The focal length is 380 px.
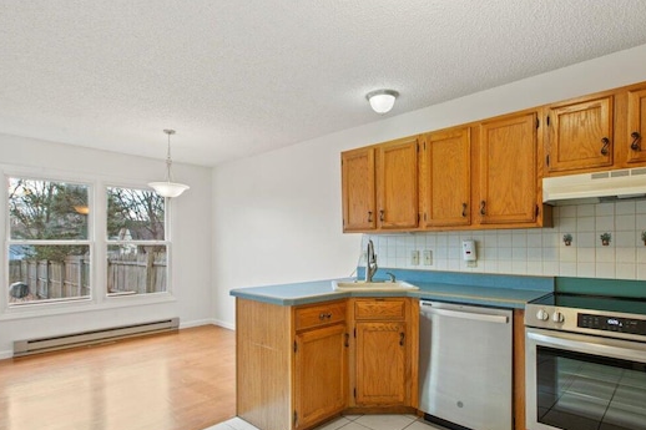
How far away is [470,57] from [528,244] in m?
1.39

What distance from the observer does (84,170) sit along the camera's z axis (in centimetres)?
488

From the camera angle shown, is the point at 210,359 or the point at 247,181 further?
the point at 247,181

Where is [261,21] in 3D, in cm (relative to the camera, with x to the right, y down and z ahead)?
(-34, -107, 216)

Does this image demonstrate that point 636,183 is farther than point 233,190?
No

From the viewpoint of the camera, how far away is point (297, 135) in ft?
14.2

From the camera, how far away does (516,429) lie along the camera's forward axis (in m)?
2.19

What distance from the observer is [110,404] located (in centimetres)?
295

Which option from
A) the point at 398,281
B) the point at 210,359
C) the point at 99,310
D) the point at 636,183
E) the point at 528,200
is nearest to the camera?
the point at 636,183

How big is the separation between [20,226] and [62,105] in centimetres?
199

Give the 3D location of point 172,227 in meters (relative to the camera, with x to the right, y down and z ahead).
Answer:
(-2.26, 0.20, 5.71)

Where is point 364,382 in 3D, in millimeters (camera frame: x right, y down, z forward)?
(301, 1210, 2690)

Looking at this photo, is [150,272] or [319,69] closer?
[319,69]

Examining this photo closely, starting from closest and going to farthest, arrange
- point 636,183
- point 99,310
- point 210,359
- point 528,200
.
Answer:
point 636,183 → point 528,200 → point 210,359 → point 99,310

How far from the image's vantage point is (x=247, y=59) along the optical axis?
2587 mm

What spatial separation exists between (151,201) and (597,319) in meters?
5.45

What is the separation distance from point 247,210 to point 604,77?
4.16 metres

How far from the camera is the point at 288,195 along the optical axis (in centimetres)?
474

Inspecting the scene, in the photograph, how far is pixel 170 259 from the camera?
5671mm

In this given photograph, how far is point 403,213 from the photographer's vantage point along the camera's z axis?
3106 mm

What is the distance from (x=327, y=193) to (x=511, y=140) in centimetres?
207

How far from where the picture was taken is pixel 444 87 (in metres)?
3.07

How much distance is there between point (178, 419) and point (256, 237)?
110 inches
